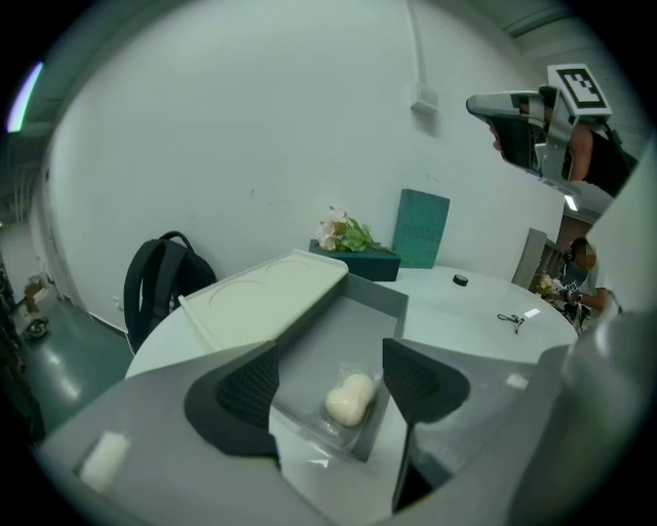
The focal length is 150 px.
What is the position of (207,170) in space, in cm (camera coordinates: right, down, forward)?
(-38.4, -30.1, 36.7)

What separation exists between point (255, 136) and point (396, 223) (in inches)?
20.47

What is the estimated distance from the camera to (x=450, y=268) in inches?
20.74

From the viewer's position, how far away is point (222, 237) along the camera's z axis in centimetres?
45.9

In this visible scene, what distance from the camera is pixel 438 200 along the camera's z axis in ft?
1.328

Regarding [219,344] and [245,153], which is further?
[245,153]

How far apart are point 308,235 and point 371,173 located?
0.900ft

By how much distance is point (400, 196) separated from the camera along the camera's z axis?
452mm

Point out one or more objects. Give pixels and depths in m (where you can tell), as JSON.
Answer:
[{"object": "open grey box", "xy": [360, 318], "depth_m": 0.262}, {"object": "cream egg-shaped makeup sponge", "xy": [349, 399]}]

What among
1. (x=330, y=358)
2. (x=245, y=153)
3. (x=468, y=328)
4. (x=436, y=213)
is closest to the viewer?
(x=330, y=358)

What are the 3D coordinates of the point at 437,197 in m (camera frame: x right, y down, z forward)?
(0.333, -0.210, 0.401)

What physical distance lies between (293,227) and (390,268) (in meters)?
0.312

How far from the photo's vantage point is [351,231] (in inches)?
14.56

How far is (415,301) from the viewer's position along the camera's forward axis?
326 mm

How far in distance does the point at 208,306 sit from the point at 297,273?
0.146 meters

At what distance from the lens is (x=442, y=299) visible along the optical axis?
33.5cm

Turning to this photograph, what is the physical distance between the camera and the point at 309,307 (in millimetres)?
201

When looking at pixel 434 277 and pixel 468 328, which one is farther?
pixel 434 277
